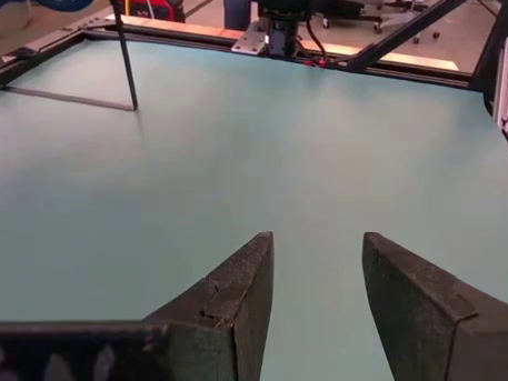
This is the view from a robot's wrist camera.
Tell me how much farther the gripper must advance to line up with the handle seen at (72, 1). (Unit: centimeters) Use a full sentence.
Along the tool axis, the handle seen at (72, 1) sits beyond the tool tip by 19.9 cm.
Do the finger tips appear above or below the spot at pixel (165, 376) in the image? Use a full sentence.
The finger tips appear above the spot at pixel (165, 376) in the image.
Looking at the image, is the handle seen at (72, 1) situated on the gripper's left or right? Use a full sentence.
To reach the handle seen at (72, 1), the hand has to go left.
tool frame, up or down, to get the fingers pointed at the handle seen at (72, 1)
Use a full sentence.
For pointing at the handle seen at (72, 1), the required vertical shift in the gripper's frame is up.
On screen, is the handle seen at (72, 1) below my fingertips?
No.
